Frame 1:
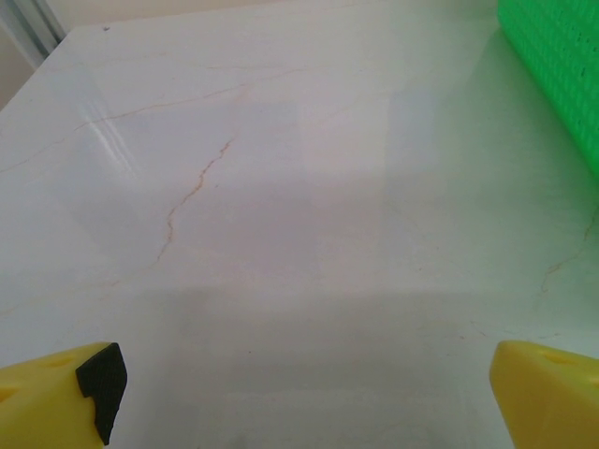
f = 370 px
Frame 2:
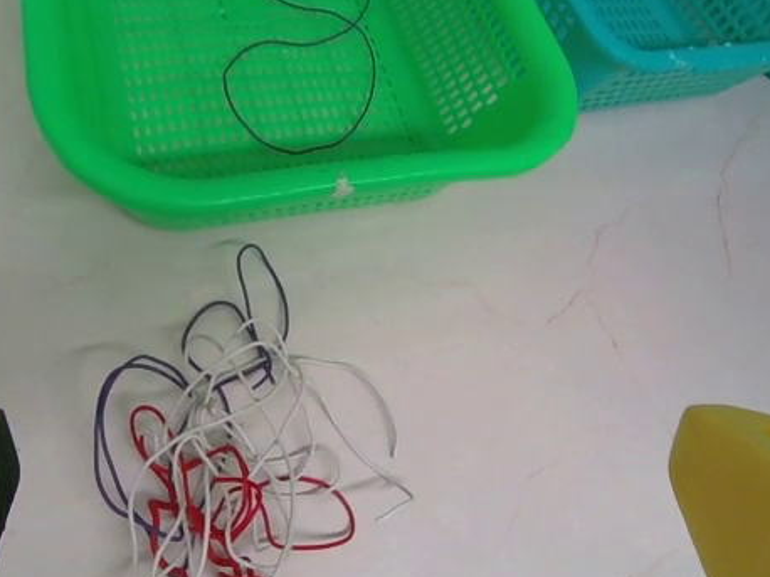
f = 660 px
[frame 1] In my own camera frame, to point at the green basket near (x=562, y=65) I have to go up.
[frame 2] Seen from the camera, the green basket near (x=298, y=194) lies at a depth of 26.7 centimeters.
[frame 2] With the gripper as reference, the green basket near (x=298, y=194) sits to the left.
